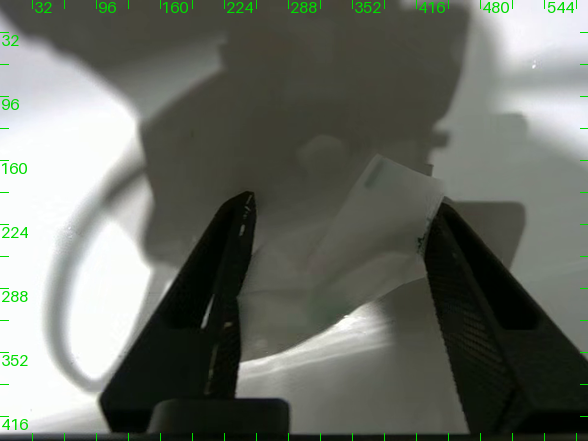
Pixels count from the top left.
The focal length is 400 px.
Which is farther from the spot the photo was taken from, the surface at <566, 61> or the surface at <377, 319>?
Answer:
surface at <377, 319>
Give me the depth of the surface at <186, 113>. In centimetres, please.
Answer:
11.5
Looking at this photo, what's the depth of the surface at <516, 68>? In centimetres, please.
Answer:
10.6
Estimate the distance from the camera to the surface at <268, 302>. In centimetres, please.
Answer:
12.3
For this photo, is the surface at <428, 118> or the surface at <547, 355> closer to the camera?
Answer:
surface at <547, 355>
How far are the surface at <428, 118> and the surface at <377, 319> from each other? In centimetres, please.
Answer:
7.6
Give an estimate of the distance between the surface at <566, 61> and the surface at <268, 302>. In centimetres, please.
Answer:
10.7
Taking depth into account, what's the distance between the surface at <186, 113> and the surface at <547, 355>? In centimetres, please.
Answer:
10.3
